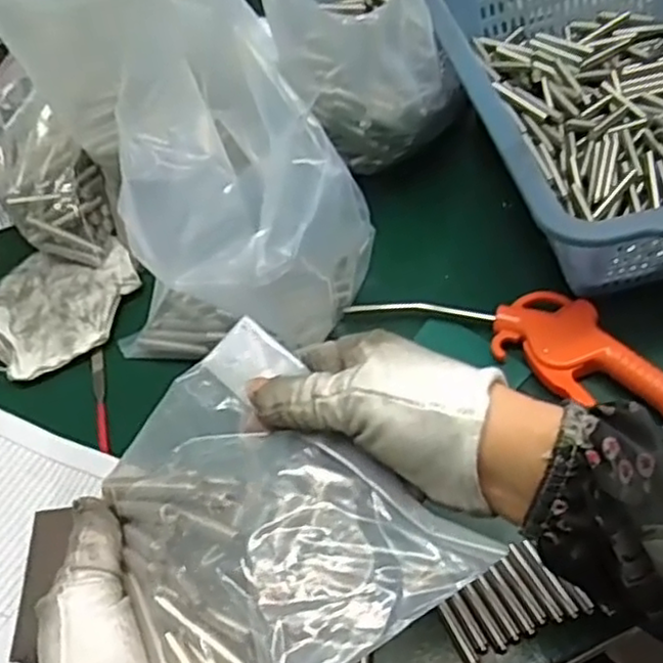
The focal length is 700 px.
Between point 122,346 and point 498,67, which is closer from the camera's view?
point 122,346

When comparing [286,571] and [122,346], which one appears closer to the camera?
[286,571]

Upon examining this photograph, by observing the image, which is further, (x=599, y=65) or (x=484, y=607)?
(x=599, y=65)

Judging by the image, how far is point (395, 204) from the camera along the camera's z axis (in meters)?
0.622

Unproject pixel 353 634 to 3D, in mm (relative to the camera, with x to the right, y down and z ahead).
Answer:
(7, 103, 229)

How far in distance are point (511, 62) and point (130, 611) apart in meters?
0.481

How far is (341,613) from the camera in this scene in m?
0.236

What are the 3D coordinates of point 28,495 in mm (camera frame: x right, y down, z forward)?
(-177, 101, 443)

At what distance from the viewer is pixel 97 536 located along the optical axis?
28.7cm

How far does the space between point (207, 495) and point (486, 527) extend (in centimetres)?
11.3

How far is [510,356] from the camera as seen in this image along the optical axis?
438mm

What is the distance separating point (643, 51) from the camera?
1.879 feet

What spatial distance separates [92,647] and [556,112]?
1.550ft

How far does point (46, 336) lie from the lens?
1.706 ft

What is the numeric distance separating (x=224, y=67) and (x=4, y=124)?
212 mm

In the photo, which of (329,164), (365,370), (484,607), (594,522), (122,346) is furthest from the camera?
(122,346)

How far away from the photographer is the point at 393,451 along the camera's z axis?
263 millimetres

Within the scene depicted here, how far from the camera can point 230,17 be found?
41.4cm

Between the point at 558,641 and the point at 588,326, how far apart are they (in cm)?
19.3

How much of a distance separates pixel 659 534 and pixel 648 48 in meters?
0.480

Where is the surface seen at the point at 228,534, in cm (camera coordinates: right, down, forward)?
(-3.8, 7.8, 26.9)

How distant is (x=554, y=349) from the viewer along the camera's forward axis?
1.371ft

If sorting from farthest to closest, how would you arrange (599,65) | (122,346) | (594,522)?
(599,65) → (122,346) → (594,522)
